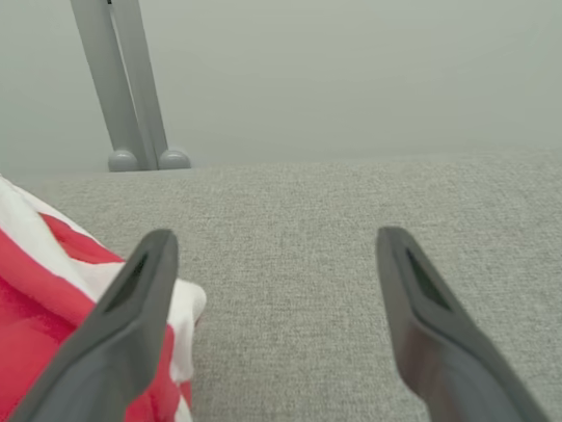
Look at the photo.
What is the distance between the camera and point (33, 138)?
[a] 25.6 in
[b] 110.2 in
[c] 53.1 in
[a] 25.6 in
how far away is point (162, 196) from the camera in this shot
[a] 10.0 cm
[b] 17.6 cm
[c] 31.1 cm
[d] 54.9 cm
[c] 31.1 cm
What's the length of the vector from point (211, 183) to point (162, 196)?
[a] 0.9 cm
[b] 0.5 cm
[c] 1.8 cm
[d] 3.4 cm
[d] 3.4 cm
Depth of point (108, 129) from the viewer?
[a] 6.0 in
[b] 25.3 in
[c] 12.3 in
[b] 25.3 in
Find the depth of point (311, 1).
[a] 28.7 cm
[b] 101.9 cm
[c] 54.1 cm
[c] 54.1 cm
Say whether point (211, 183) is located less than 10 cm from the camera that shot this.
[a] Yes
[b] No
[b] No
